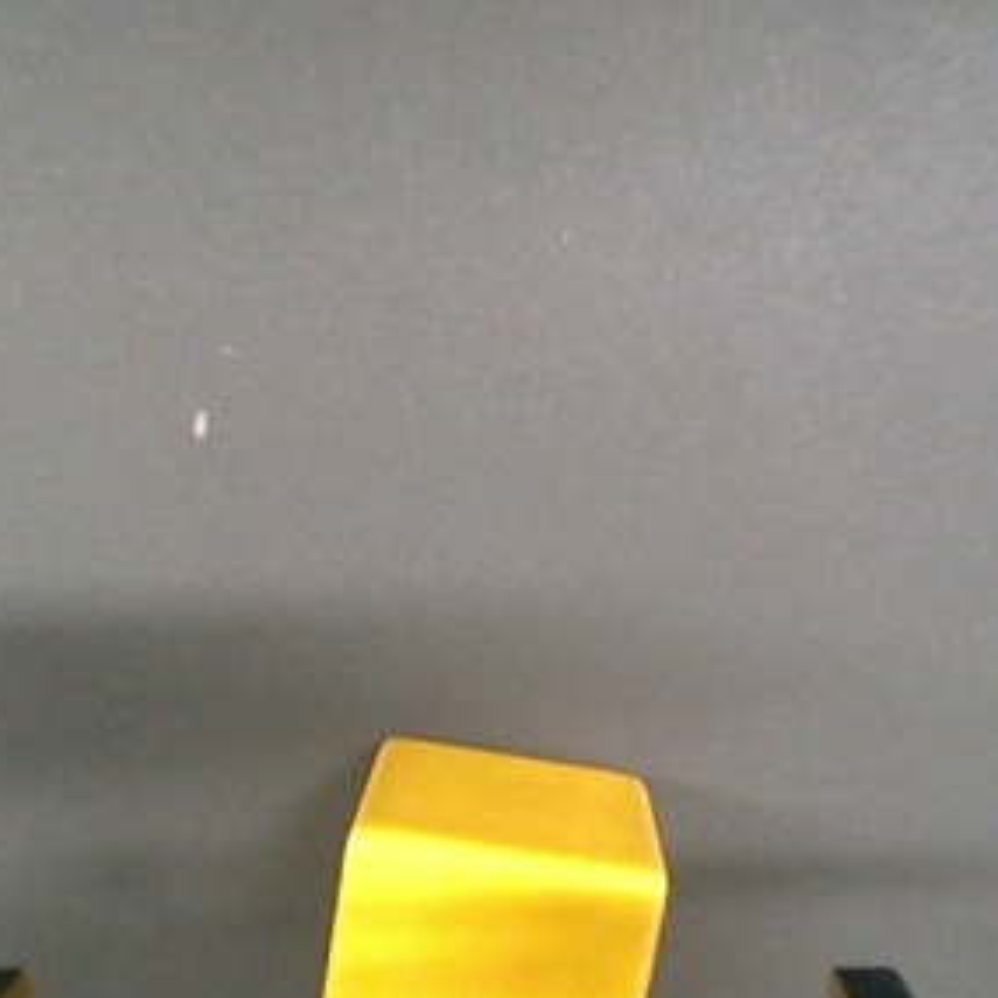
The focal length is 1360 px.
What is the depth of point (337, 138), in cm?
23.5
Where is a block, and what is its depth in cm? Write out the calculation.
Pixel: (484, 947)
Edges: (334, 924), (651, 977)
Size in pixels = √((651 - 334)² + (977 - 924)²) = 321 px
Actual size ≈ 4.8 cm
Distance from the camera = focal length · actual size / size in pixels = 1360 · 4.8 / 321 = 20.3 cm
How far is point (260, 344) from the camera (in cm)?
24.0
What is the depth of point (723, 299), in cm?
23.8
